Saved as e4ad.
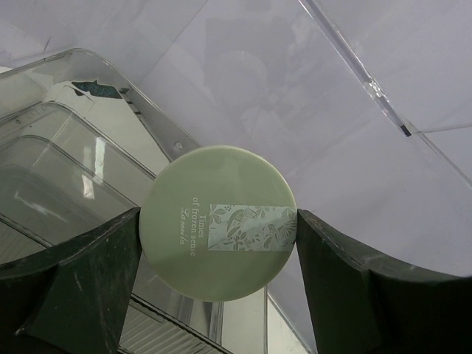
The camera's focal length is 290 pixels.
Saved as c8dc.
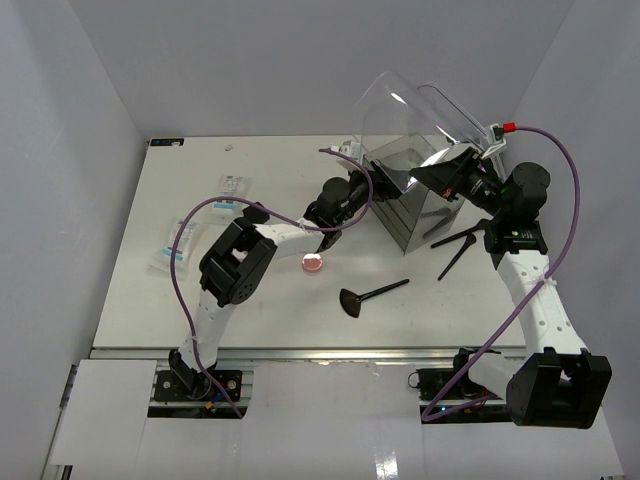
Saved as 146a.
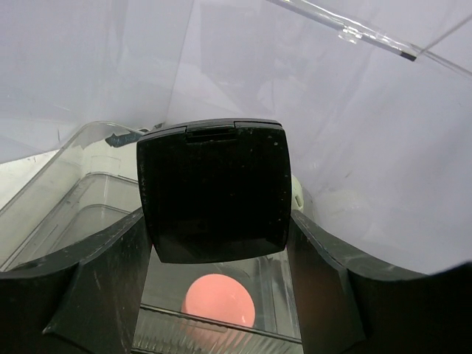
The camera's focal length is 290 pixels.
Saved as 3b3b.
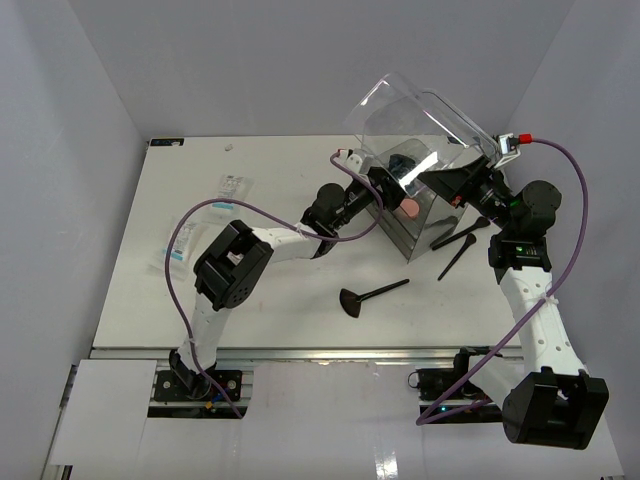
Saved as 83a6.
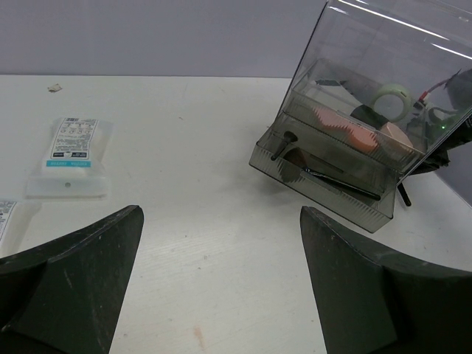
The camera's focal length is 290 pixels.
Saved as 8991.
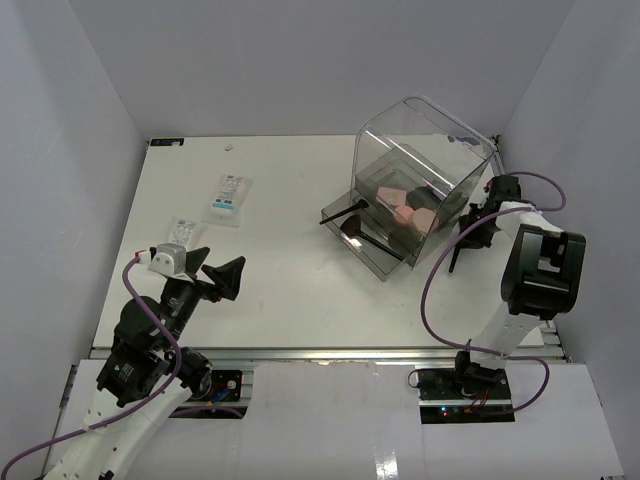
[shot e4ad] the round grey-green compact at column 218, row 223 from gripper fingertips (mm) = 21
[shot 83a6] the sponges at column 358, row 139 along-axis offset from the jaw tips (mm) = 298
